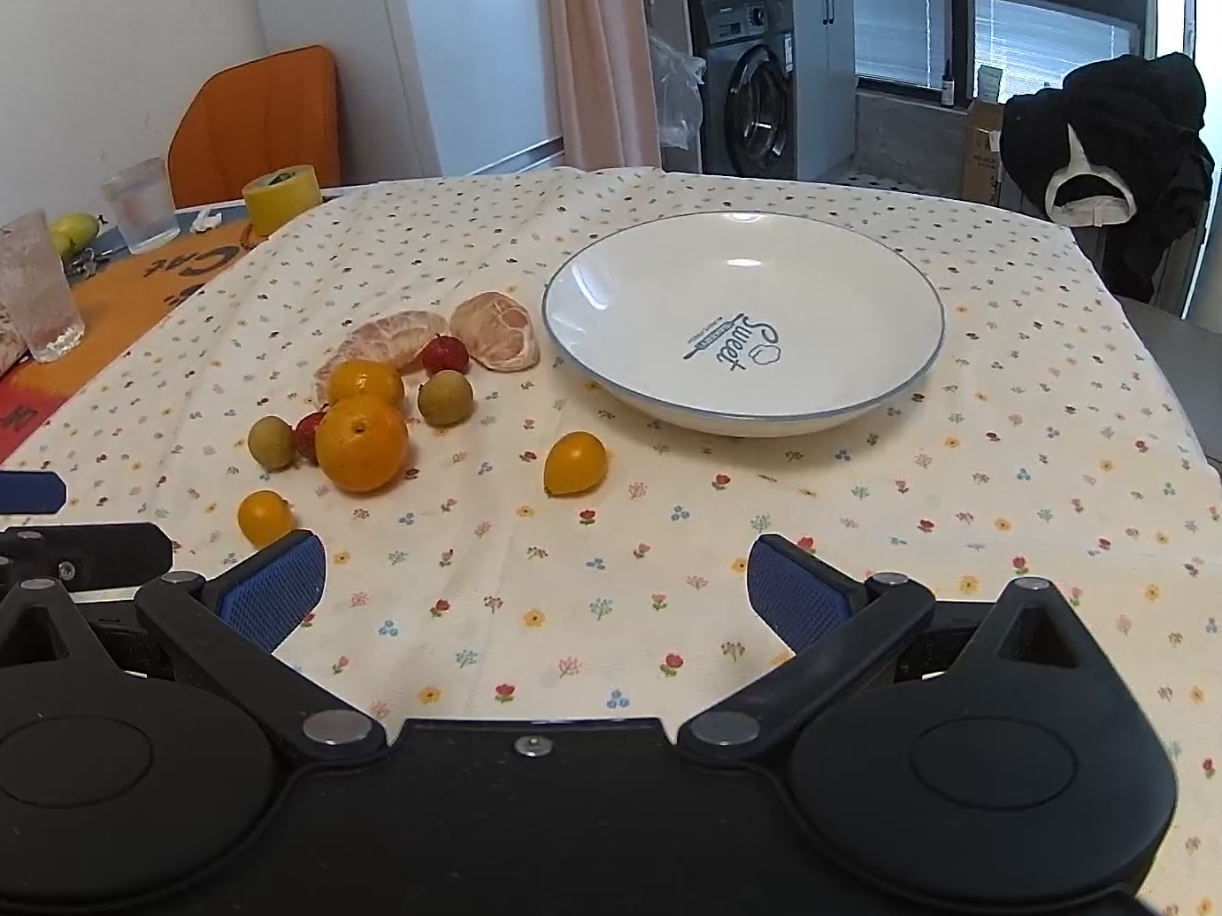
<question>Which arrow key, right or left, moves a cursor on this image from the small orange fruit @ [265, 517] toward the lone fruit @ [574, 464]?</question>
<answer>right</answer>
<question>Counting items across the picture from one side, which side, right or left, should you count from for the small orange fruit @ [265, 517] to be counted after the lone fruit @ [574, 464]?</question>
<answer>right</answer>
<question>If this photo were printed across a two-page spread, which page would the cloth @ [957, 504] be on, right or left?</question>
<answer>right</answer>
